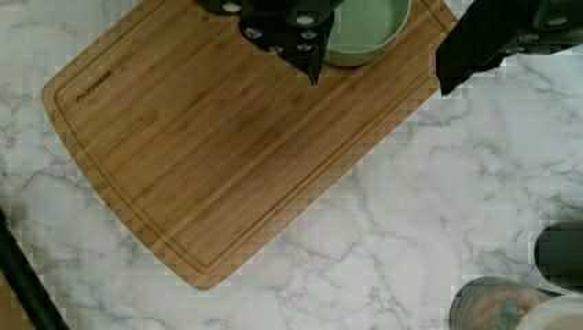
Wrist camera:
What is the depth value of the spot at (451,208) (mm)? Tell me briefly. The z-distance from the camera to the spot at (451,208) is 464 millimetres.
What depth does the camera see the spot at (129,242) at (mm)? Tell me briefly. From the lens, the spot at (129,242) is about 466 millimetres away.
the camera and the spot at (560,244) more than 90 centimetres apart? No.
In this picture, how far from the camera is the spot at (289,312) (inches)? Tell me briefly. The range from the camera to the spot at (289,312) is 17.9 inches.
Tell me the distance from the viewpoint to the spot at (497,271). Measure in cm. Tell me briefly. The camera sees the spot at (497,271) at a depth of 45.5 centimetres.
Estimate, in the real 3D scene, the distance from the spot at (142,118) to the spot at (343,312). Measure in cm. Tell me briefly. Measured point to point, the spot at (142,118) and the spot at (343,312) are 30.4 centimetres apart.
